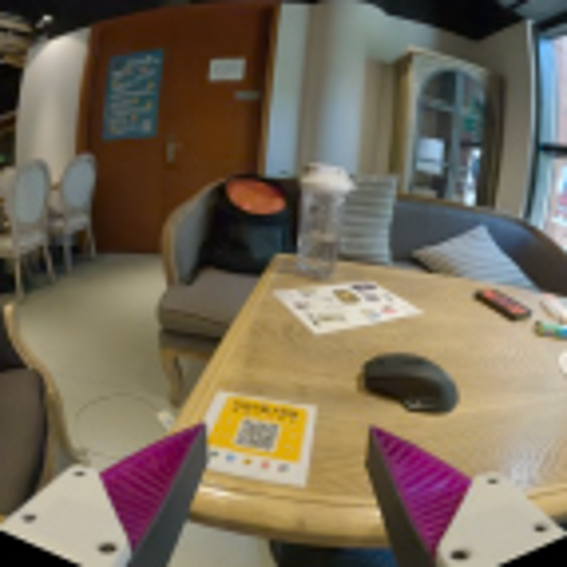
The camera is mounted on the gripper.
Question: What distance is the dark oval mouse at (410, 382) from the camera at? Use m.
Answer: 0.347

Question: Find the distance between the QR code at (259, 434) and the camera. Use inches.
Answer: 11.9

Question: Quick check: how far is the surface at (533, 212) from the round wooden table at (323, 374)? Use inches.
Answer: 92.5

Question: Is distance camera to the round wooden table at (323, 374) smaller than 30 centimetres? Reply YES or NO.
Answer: NO

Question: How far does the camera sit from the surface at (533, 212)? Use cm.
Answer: 191.2

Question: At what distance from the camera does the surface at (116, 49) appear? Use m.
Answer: 2.373

